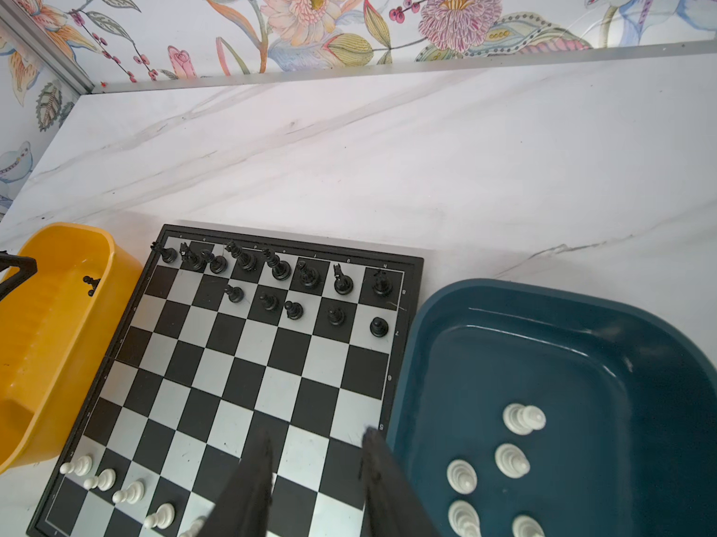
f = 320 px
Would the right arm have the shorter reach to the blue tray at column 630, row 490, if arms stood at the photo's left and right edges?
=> yes
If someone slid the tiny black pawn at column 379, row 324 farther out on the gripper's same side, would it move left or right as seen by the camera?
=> right
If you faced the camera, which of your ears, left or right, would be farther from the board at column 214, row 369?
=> left
